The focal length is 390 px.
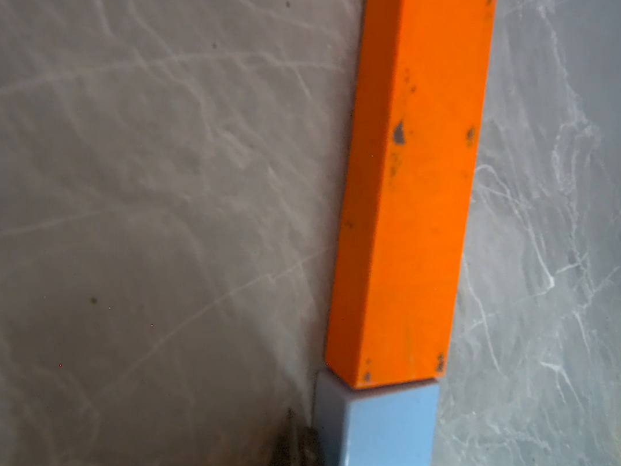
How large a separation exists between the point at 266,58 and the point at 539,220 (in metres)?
0.107

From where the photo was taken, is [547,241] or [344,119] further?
[547,241]

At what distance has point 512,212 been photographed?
0.419 feet

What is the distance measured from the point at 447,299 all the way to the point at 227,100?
0.221 feet

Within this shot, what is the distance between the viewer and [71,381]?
72 mm

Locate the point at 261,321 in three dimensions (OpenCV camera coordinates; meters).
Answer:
(-0.011, 0.019, 0.089)

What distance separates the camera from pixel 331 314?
3.78 inches

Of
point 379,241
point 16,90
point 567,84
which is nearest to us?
point 16,90

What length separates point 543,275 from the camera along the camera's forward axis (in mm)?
141

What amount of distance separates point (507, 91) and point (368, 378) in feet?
0.298

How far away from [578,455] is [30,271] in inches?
8.37

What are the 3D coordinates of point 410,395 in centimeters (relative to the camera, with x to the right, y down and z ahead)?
(2.4, 3.7, 9.4)

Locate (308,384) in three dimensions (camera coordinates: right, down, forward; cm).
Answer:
(-0.1, 3.6, 9.8)

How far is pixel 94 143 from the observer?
69mm

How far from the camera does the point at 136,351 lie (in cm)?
7.7

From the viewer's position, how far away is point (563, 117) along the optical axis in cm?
13.5

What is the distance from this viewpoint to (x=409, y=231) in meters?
0.088

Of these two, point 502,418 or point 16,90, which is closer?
point 16,90

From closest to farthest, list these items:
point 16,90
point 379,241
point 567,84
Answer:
point 16,90
point 379,241
point 567,84

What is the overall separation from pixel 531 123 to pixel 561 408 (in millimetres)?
108

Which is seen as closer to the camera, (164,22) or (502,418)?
(164,22)

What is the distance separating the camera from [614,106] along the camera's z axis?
14.9 centimetres

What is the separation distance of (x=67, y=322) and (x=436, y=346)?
8.1 centimetres
